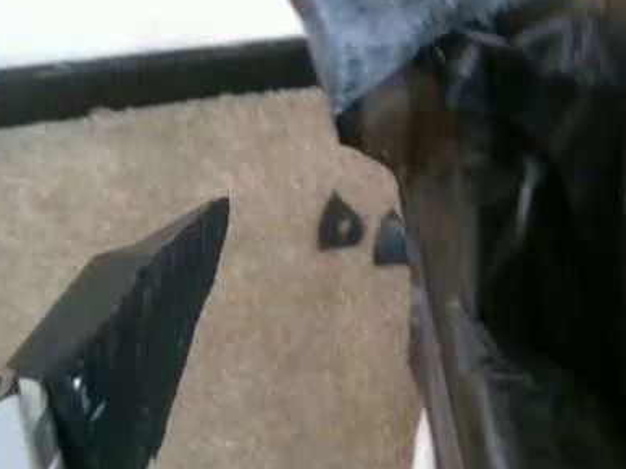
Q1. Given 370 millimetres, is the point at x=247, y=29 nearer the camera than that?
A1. no

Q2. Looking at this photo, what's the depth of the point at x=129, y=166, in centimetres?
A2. approx. 54.0 centimetres

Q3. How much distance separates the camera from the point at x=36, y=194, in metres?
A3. approx. 0.527 metres

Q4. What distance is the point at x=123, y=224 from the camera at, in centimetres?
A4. approx. 51.7 centimetres

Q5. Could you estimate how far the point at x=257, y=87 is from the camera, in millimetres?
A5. approx. 571 millimetres

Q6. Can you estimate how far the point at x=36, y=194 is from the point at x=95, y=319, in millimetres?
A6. approx. 496 millimetres

